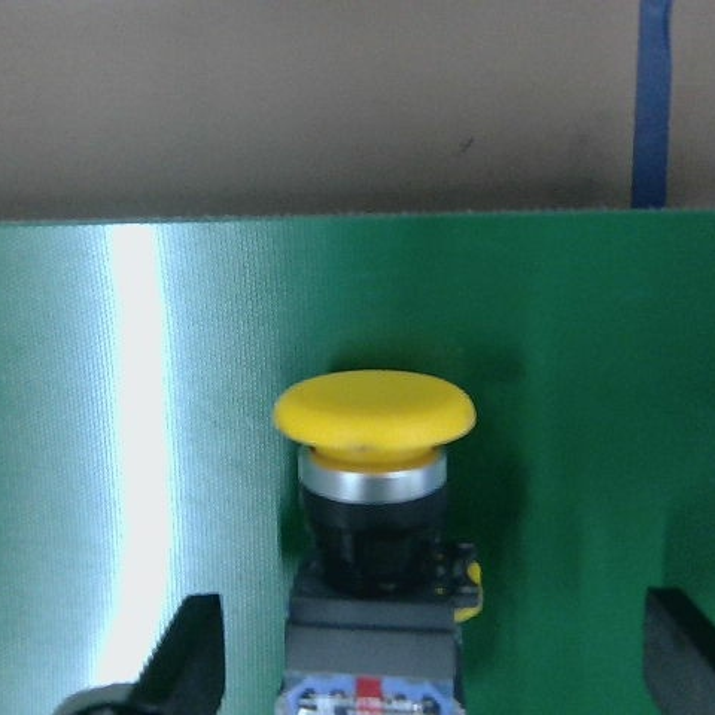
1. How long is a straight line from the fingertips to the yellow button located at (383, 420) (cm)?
5.6
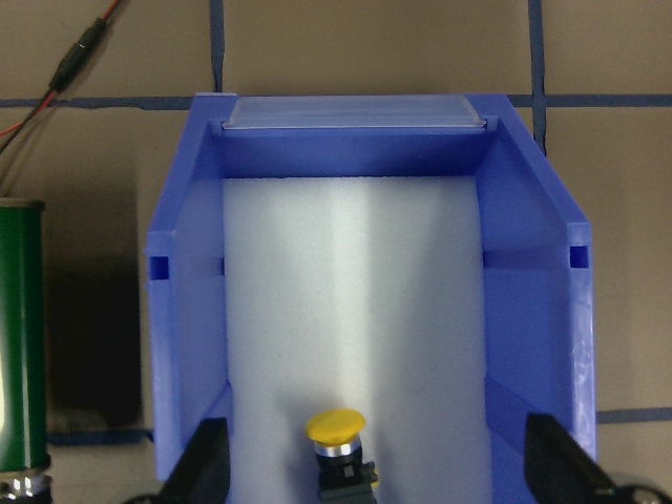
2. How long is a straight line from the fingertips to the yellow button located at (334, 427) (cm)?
15.4
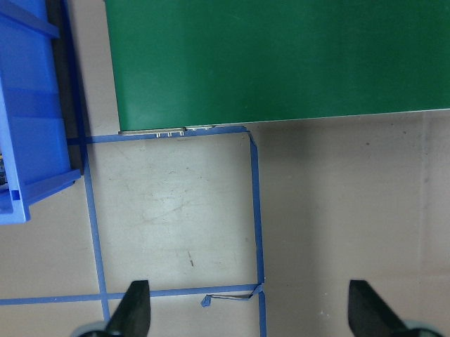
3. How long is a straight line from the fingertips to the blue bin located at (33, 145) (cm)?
32.5
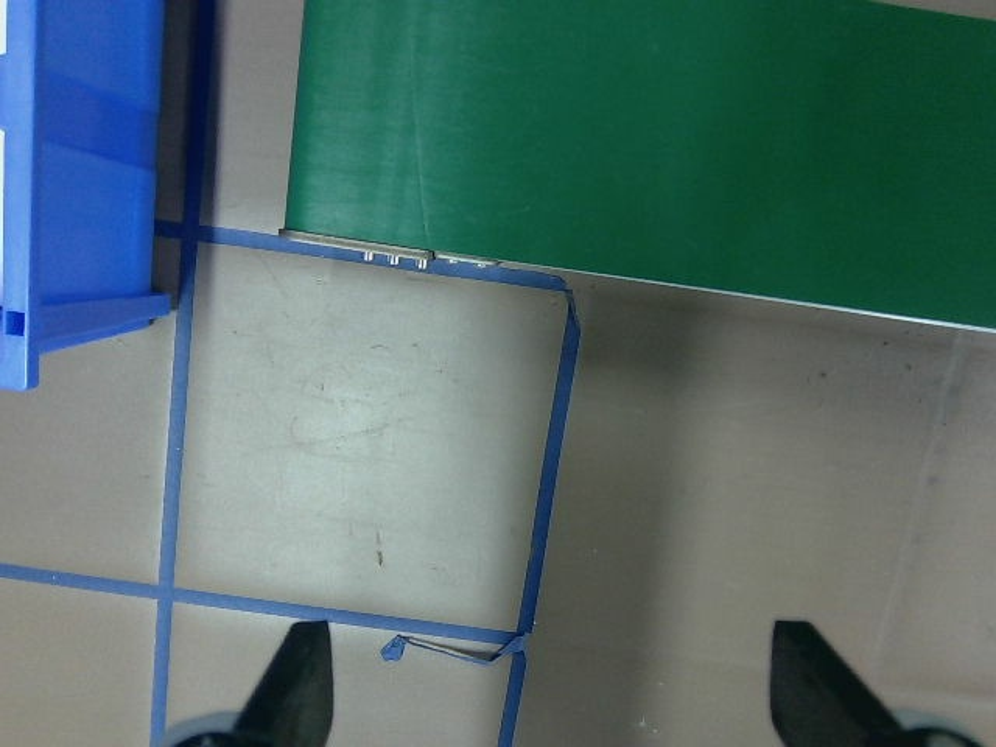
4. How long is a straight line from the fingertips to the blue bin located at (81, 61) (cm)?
34.4
